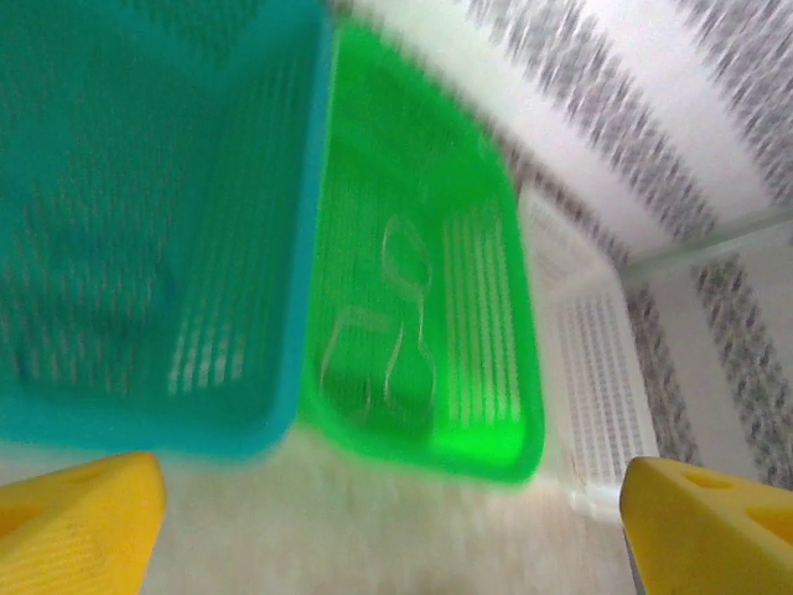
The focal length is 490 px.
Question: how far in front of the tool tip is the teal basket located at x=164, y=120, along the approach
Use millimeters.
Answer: approximately 307 mm

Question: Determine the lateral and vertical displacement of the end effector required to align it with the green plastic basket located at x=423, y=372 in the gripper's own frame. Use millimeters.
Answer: 30 mm right / 197 mm down

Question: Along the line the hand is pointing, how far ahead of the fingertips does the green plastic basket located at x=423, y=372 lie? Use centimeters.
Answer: approximately 32.5 cm

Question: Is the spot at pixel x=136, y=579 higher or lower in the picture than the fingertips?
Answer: lower

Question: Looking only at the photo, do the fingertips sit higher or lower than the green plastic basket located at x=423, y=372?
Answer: lower

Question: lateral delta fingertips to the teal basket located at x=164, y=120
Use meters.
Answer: 0.168 m left

